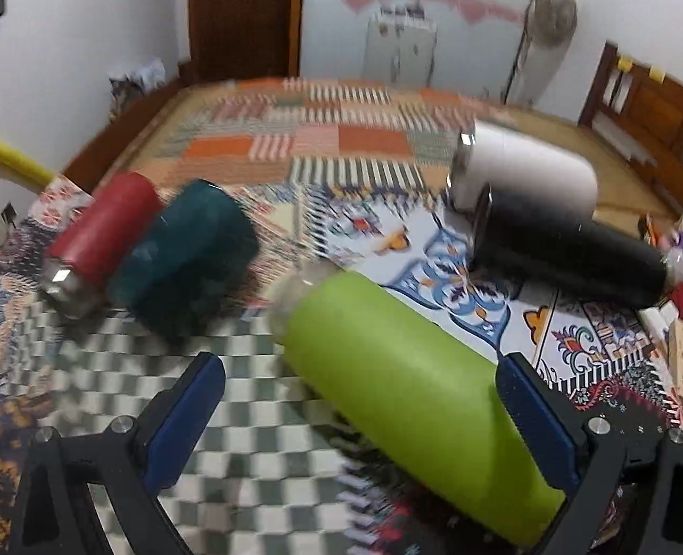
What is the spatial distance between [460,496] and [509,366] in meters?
0.06

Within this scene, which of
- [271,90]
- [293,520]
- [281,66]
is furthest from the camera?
[281,66]

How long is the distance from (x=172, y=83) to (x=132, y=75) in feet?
2.08

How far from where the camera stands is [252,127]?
0.81 m

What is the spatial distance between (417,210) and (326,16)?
6.365ft

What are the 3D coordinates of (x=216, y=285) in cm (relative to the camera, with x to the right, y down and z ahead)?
(-7.5, 0.5, 18.6)

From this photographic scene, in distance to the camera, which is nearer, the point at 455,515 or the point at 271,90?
the point at 455,515

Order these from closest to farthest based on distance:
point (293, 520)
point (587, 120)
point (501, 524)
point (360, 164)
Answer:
1. point (501, 524)
2. point (293, 520)
3. point (360, 164)
4. point (587, 120)

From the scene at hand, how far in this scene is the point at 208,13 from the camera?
1.78 meters

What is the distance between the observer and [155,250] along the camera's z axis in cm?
15.9

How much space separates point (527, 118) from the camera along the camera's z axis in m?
1.12

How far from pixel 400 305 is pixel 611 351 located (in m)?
0.20

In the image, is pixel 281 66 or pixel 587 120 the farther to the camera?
pixel 281 66

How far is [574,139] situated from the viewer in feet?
3.51

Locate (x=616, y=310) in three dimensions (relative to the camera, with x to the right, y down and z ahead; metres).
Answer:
(0.251, 0.034, 0.221)

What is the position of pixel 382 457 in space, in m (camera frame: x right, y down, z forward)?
(0.020, 0.093, 0.151)

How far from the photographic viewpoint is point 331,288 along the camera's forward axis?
0.15 m

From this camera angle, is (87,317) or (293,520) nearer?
(293,520)

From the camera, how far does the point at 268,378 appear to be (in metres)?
0.18

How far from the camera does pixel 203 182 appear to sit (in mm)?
184

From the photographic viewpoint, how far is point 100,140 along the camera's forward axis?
0.59 metres

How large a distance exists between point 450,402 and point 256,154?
0.73m

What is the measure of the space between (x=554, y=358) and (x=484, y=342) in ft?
0.19
